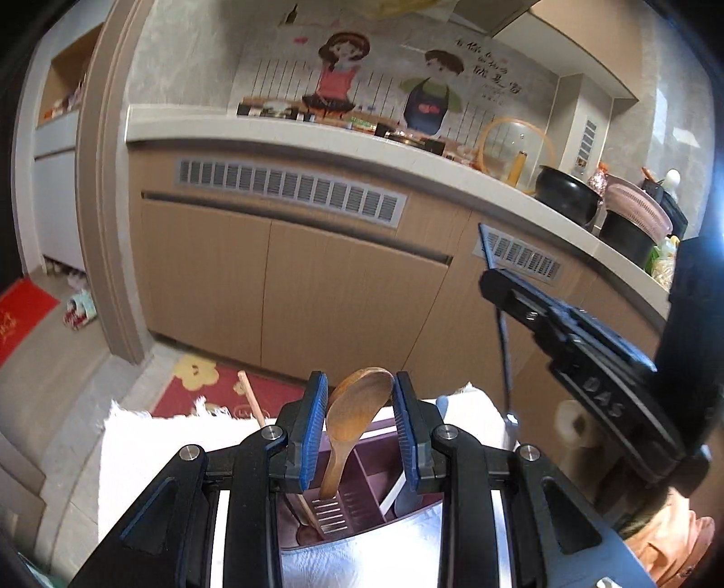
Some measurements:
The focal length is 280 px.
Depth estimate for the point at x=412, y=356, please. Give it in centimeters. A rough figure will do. 82 centimeters from the camera.
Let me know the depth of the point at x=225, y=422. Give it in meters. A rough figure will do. Its depth is about 0.29 meters.
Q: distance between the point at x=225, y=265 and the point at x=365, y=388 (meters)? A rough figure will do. Estimated: 0.69 meters.
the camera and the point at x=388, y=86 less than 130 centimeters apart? yes
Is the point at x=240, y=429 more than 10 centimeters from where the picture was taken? yes
